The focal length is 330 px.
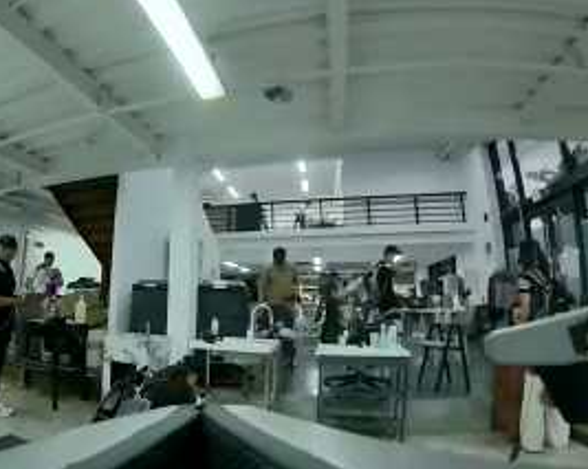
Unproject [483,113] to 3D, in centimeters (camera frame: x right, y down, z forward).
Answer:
(183.7, -113.2, 306.7)

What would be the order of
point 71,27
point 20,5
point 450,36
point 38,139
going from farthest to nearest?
point 38,139, point 450,36, point 71,27, point 20,5

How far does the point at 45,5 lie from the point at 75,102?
3.704 ft

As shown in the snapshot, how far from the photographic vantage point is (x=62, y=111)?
8.174 ft

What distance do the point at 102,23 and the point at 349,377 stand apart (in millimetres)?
3420

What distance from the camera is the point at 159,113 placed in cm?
283.8

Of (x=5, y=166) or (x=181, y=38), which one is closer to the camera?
(x=181, y=38)

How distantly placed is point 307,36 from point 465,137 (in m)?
1.861

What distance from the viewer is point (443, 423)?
9.070 ft

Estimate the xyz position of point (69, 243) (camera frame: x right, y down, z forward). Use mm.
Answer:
(-4122, 135, 5218)

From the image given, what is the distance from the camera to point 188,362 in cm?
221.1

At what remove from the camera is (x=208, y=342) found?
9.322 ft

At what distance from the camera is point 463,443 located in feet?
7.954

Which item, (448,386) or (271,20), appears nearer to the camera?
(271,20)

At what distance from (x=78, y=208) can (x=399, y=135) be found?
13.546ft

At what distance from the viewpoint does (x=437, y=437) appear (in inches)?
101.43

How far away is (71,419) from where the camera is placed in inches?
87.29

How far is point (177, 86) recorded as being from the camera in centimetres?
249.4

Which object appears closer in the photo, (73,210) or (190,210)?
(190,210)

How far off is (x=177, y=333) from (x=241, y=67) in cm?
238.8

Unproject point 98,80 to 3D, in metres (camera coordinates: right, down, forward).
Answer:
(-1.498, -1.284, 2.221)

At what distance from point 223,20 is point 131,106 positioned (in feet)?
3.264

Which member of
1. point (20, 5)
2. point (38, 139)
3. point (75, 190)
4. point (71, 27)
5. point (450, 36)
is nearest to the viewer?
point (20, 5)
